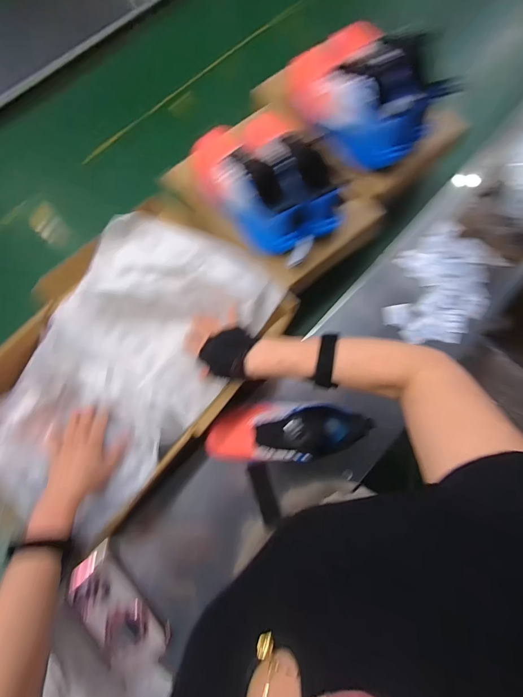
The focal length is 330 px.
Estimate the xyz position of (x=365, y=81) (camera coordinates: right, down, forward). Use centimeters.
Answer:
(15.8, -40.6, 49.7)

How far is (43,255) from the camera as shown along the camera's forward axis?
73.4 cm

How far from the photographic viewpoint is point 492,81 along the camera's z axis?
138.5cm

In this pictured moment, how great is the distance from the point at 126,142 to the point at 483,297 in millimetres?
851

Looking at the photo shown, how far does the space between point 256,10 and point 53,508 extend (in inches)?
50.41

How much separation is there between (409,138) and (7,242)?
779 mm

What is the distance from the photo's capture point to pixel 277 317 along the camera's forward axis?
20.32 inches

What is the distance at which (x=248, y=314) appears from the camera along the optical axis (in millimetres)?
499

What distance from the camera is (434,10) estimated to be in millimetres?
1450

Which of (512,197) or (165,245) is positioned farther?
(512,197)

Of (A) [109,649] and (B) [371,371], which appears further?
(A) [109,649]

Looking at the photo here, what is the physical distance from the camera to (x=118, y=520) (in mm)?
459

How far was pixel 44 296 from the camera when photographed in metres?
0.51

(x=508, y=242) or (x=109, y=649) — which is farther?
(x=508, y=242)

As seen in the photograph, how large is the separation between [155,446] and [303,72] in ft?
2.22

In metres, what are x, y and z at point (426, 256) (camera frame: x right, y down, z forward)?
(0.319, -0.177, 0.630)

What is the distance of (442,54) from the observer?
4.887 feet

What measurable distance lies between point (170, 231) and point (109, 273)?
0.10 metres

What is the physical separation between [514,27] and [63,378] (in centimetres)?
196.0

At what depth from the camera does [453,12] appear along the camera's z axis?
55.56 inches

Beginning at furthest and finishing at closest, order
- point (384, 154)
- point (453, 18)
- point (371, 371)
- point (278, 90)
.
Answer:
1. point (453, 18)
2. point (278, 90)
3. point (384, 154)
4. point (371, 371)

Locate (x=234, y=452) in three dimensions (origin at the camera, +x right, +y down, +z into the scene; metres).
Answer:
(-0.042, 0.160, 0.504)

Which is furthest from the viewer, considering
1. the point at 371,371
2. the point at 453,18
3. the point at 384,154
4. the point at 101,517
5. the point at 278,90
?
the point at 453,18
